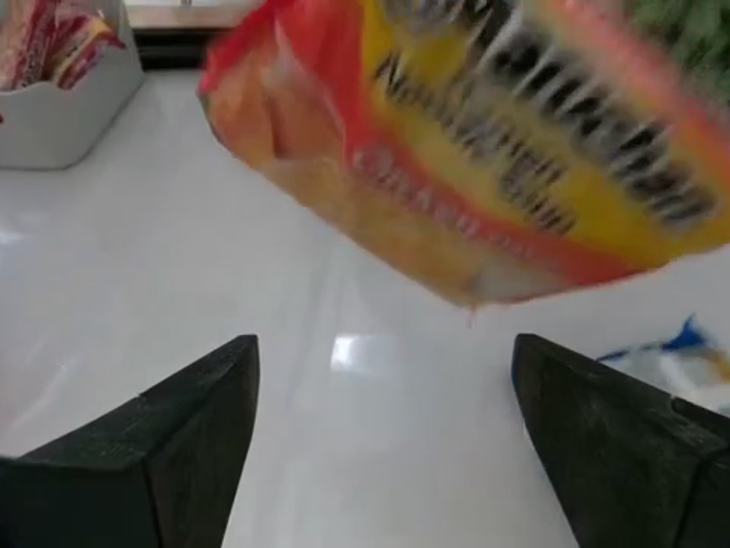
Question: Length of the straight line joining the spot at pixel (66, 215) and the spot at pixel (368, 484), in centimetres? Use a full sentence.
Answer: The 3D distance between the spot at pixel (66, 215) and the spot at pixel (368, 484) comes to 32.8 centimetres.

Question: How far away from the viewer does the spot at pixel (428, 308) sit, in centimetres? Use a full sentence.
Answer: The range from the camera to the spot at pixel (428, 308) is 32.2 centimetres.

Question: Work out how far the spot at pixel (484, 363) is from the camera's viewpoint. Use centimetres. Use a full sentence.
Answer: The spot at pixel (484, 363) appears at a camera distance of 29.6 centimetres.

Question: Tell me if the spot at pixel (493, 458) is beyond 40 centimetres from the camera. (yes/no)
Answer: No

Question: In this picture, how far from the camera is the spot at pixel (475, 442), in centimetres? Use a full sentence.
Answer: Relative to the camera, the spot at pixel (475, 442) sits at a depth of 26.5 centimetres.

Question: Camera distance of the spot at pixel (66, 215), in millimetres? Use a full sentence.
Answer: Relative to the camera, the spot at pixel (66, 215) sits at a depth of 396 millimetres.

